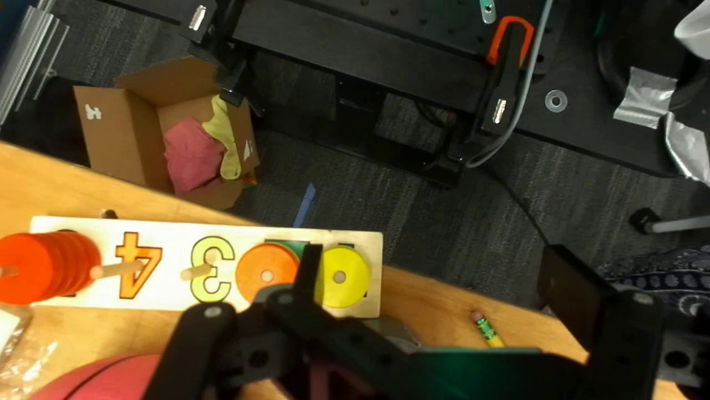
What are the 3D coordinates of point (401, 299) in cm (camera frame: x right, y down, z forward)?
(2.9, 6.4, 26.5)

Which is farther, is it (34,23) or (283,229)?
(34,23)

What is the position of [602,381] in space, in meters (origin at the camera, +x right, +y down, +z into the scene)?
(0.046, 0.034, 0.076)

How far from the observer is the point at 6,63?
1.065 metres

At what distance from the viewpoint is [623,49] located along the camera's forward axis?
0.348m

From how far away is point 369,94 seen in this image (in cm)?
63.8

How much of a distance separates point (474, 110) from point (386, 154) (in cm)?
80.6

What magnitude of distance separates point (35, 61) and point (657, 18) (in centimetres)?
140.2

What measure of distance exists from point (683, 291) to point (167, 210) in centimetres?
93.8

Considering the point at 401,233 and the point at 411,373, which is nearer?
the point at 411,373

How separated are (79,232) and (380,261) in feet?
0.611

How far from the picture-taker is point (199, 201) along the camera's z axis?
3.200 feet

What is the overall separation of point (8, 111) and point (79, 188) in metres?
1.141

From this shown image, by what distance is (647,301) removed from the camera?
0.376ft

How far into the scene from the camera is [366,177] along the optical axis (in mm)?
1196

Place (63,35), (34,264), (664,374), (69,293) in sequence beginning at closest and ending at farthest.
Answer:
(664,374) < (34,264) < (69,293) < (63,35)

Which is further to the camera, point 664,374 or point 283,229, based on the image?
point 283,229

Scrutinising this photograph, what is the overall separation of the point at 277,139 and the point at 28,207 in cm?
96.0

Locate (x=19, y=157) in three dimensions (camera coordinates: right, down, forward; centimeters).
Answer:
(-21.9, -2.9, 26.3)

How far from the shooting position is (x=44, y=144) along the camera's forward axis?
1.081 metres

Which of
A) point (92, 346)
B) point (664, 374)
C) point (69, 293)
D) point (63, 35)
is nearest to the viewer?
point (664, 374)

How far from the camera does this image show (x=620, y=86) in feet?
1.138

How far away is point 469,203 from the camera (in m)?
1.195
